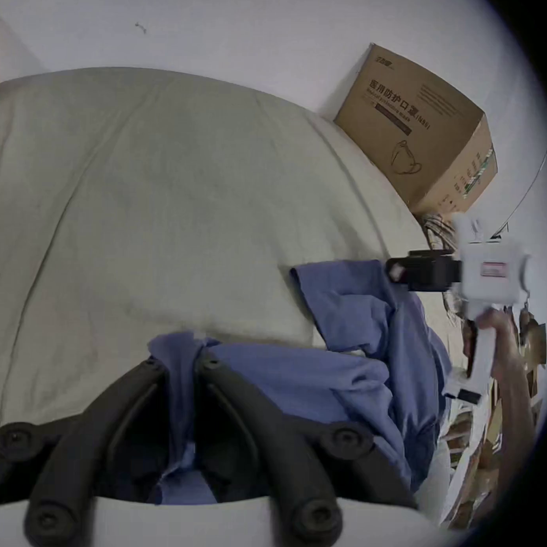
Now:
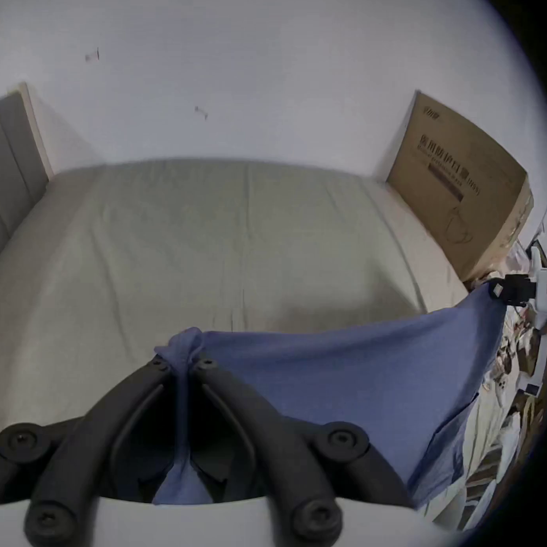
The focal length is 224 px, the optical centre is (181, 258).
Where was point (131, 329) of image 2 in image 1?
[13, 150]
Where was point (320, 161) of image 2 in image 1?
[259, 85]
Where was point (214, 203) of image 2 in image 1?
[133, 87]
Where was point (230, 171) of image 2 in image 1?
[160, 76]
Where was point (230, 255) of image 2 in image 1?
[131, 109]
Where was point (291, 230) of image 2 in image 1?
[204, 106]
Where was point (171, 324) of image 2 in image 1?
[50, 144]
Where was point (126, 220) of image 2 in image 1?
[46, 96]
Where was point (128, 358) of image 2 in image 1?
[0, 169]
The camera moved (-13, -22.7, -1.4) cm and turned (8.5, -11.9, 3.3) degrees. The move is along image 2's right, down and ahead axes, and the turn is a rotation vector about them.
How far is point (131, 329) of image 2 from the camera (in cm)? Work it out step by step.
Match in image 1: (13, 150)
Lens distortion: too large to triangulate
Depth: about 34.5 cm
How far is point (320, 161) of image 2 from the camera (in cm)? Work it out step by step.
Match in image 1: (259, 85)
Lens distortion: too large to triangulate
Depth: about 72.3 cm
